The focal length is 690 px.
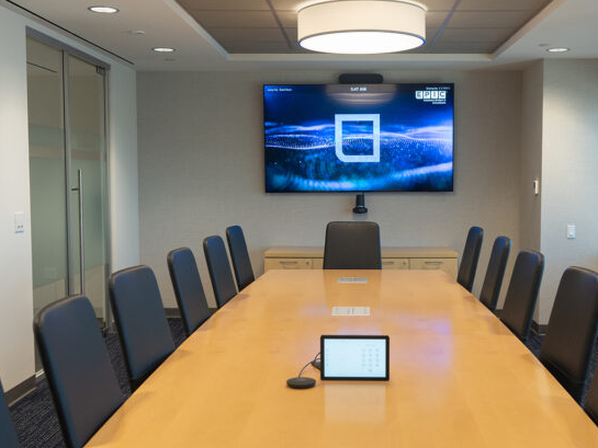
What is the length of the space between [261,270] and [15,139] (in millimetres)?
3279

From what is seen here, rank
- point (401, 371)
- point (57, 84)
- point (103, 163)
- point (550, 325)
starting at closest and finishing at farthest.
point (401, 371), point (550, 325), point (57, 84), point (103, 163)

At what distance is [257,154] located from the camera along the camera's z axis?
749cm

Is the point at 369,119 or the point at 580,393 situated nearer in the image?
the point at 580,393

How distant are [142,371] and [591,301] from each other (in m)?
1.83

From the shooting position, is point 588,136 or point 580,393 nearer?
point 580,393

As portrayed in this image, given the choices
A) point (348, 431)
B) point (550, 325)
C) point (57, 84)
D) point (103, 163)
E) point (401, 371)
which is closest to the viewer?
point (348, 431)

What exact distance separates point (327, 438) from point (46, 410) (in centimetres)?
338

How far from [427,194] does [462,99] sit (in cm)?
109

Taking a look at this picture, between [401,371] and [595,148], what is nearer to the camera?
[401,371]

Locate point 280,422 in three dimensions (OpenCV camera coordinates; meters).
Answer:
(-0.05, 0.58, 2.02)

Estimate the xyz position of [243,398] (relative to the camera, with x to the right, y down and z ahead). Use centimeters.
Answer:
(-18, 56, 225)

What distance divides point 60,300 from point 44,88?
360 centimetres

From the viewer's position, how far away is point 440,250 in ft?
23.3

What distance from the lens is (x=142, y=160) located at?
7.61m

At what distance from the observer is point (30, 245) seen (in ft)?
16.6

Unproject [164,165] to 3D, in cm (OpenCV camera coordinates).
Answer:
(-145, -63, 758)

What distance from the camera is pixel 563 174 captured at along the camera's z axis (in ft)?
21.0

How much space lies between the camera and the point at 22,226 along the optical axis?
492 cm

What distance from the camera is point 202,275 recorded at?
7736mm

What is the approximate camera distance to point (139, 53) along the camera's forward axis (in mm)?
6428

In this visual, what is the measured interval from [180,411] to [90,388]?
348 mm

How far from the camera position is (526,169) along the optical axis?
22.9 feet
